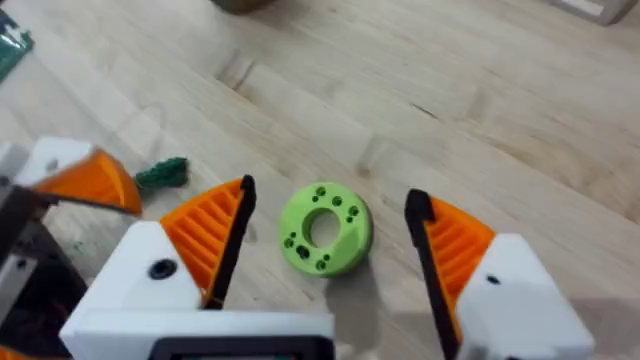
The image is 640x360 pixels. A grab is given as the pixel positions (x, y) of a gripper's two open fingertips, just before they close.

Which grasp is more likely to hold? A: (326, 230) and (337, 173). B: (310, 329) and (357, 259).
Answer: A

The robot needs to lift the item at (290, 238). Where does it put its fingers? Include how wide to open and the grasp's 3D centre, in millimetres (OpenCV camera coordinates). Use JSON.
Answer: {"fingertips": [[328, 226], [350, 179]], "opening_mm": 51, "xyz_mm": [15, 28, 355]}

